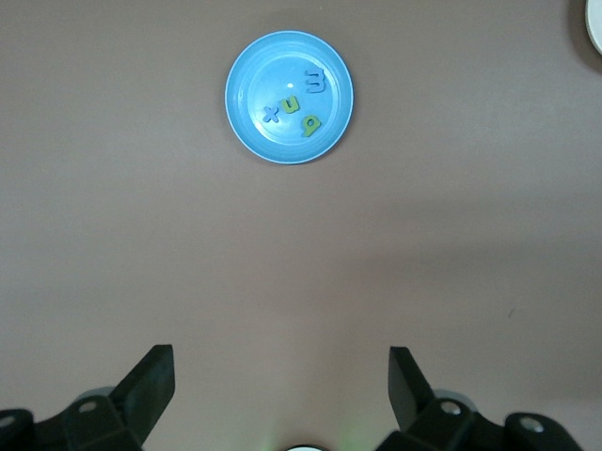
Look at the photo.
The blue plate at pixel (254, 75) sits 57.6 cm from the camera.
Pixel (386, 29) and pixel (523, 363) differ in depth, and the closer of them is pixel (386, 29).
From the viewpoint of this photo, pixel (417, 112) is 58.4 cm away.
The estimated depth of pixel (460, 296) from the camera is 63.3 cm.
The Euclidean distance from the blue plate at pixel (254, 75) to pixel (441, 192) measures 35.8 cm.
